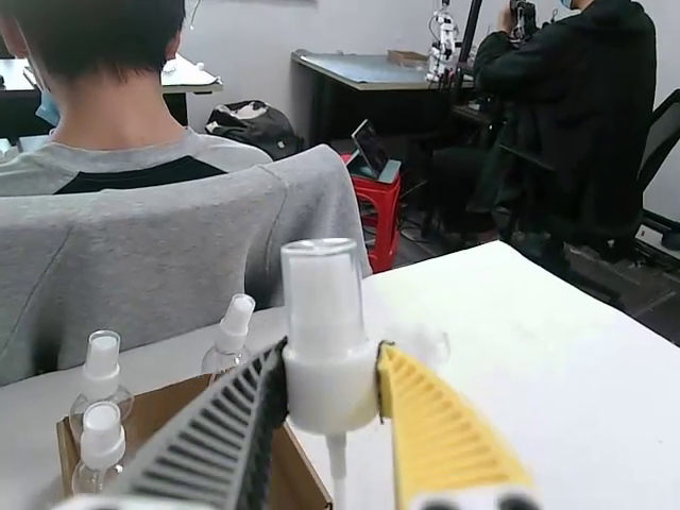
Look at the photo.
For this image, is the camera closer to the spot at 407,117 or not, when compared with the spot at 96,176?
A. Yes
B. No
B. No
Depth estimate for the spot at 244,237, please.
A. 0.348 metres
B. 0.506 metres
B. 0.506 metres
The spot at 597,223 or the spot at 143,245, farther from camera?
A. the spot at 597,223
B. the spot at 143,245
A. the spot at 597,223
